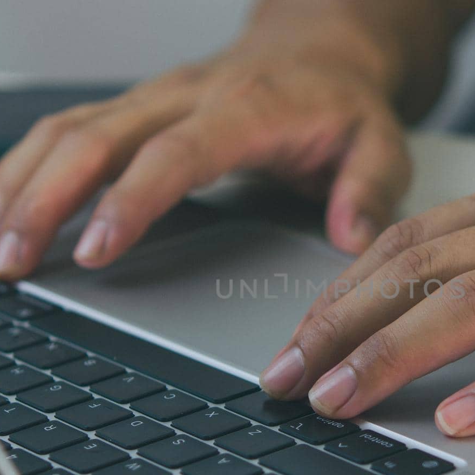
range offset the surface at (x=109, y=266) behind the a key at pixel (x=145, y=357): 3.0 inches
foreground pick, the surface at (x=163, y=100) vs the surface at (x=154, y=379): the surface at (x=154, y=379)
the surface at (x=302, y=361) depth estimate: 15.9 inches
